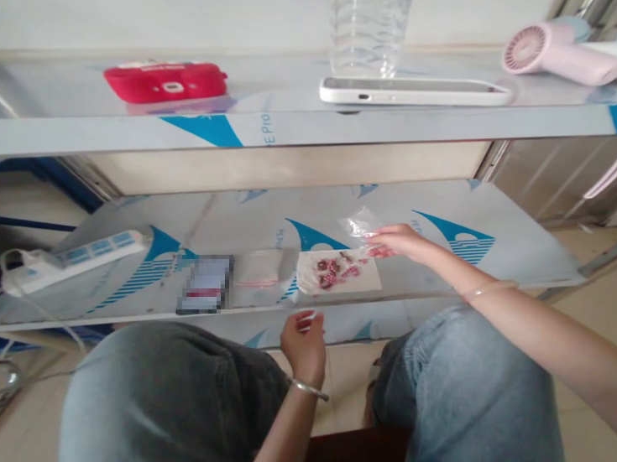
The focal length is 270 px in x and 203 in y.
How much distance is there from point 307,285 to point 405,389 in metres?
0.274

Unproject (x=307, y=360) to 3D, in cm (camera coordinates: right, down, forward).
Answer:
(0.2, 21.0, 35.0)

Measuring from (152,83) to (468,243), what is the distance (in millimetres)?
651

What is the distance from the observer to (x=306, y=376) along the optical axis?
336 mm

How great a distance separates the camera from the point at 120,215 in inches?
32.07

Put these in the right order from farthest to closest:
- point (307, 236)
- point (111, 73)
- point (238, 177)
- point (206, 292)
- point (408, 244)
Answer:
point (238, 177), point (307, 236), point (206, 292), point (408, 244), point (111, 73)

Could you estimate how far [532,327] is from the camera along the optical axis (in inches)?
8.87

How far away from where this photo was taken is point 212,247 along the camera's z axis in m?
0.680

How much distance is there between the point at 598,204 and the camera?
3.626 ft

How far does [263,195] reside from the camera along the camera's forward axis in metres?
0.836

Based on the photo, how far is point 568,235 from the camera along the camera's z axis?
124.3 cm

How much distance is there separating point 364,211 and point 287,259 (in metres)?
0.256

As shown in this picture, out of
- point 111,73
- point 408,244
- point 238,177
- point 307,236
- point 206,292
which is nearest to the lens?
point 111,73

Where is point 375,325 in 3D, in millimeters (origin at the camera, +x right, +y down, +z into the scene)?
(224, 409, 885)

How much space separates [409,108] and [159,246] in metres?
0.689

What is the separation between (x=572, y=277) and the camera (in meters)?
0.483

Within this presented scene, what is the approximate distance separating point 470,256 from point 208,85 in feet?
1.981

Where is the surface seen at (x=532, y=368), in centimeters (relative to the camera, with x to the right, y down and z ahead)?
(20.8, 17.0, 23.5)

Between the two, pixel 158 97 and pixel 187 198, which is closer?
pixel 158 97

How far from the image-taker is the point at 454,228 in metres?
0.633

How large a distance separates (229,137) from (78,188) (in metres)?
0.838

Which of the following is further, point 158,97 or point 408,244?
point 408,244

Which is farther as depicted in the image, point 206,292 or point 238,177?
point 238,177
